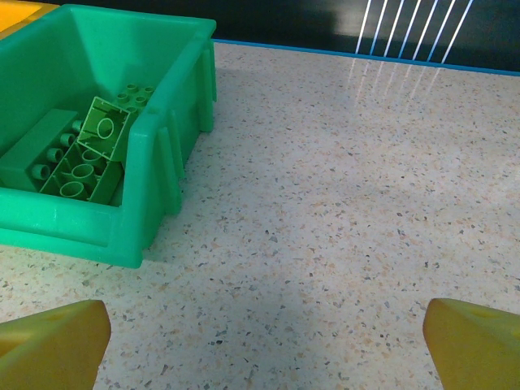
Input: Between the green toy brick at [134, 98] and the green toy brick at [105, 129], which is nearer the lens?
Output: the green toy brick at [105, 129]
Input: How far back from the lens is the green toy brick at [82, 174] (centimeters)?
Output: about 20.4 cm
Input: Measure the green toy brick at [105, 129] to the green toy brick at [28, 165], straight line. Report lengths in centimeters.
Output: about 4.8 cm
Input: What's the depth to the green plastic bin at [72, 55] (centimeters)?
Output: about 24.3 cm
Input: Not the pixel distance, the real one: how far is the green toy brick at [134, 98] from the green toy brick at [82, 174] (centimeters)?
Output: about 9.0 cm
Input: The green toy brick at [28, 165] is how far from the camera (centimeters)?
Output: about 18.7 cm
